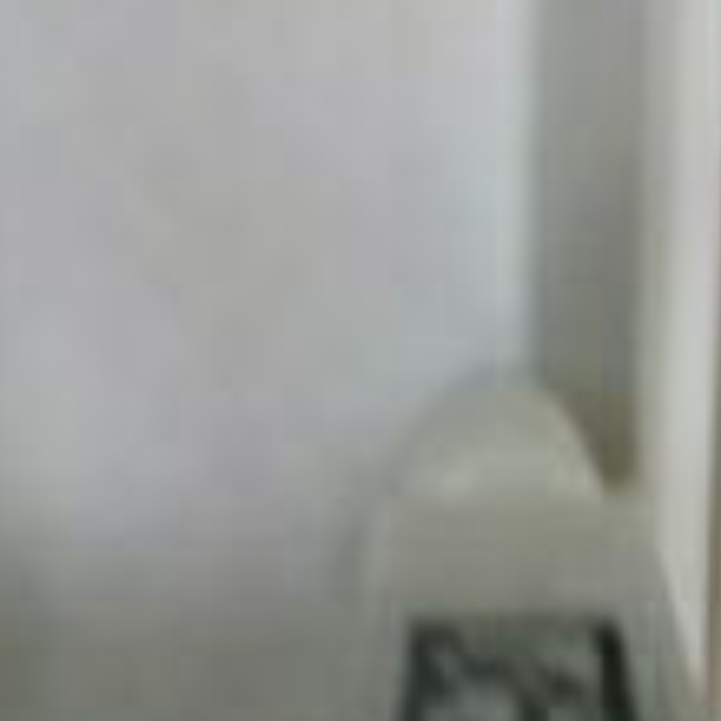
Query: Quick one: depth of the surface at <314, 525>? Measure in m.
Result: In camera coordinates, the surface at <314, 525> has a depth of 0.158 m.
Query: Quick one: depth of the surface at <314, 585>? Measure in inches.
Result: In camera coordinates, the surface at <314, 585> has a depth of 6.2 in.
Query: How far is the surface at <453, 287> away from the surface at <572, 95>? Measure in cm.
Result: The distance of the surface at <453, 287> from the surface at <572, 95> is about 2.3 cm.
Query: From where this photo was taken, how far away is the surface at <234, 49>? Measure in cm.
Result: From the viewpoint of this photo, the surface at <234, 49> is 15.2 cm away.
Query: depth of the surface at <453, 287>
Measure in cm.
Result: The z-distance from the camera to the surface at <453, 287> is 15.3 cm.
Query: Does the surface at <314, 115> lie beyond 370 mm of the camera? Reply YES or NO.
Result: NO
